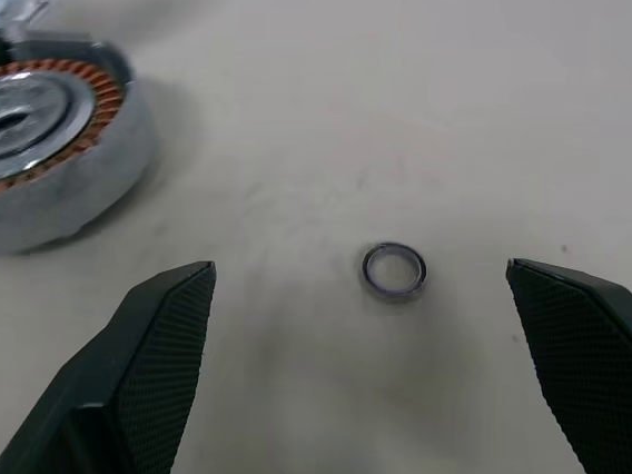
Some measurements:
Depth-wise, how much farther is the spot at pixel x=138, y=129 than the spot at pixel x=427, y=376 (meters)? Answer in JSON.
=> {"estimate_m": 0.040}
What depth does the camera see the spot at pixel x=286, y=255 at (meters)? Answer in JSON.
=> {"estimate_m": 0.143}
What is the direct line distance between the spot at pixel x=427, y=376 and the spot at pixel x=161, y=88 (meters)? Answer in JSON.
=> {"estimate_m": 0.164}
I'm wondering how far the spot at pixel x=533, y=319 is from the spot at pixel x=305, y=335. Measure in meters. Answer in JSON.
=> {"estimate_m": 0.060}
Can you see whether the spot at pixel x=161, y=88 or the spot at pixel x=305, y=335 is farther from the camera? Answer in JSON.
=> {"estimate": "spot at pixel x=161, y=88"}
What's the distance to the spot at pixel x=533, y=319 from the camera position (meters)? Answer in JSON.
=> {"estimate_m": 0.092}
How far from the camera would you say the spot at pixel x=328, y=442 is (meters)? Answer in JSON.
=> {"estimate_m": 0.107}
